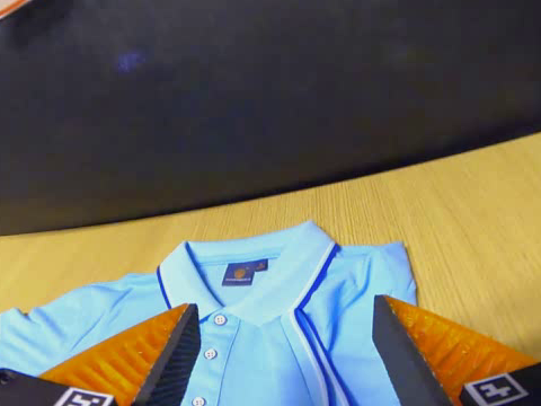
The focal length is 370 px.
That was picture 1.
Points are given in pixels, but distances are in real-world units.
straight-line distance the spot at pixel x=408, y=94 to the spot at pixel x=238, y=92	7 inches
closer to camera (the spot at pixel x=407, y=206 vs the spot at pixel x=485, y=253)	the spot at pixel x=485, y=253
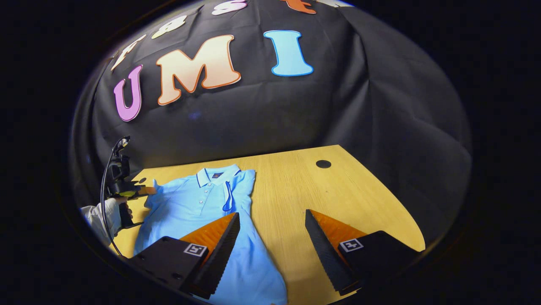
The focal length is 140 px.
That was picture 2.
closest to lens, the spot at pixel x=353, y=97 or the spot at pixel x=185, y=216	the spot at pixel x=185, y=216
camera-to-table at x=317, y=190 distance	14 inches
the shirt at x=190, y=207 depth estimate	12 inches
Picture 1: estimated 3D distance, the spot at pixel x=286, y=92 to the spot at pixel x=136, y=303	11 inches
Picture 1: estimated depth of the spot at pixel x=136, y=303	12 inches
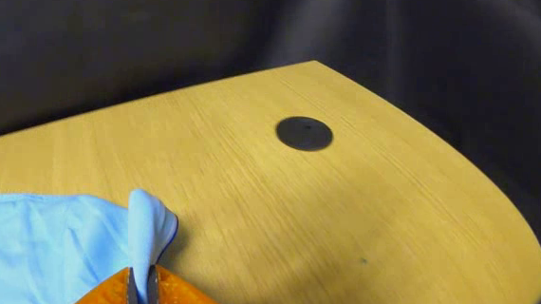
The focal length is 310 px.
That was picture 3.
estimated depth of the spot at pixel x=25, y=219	6 inches
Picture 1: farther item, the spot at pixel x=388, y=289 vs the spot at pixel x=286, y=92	the spot at pixel x=286, y=92
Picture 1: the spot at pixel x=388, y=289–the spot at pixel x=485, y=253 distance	4 inches
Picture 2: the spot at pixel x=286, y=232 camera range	10 inches
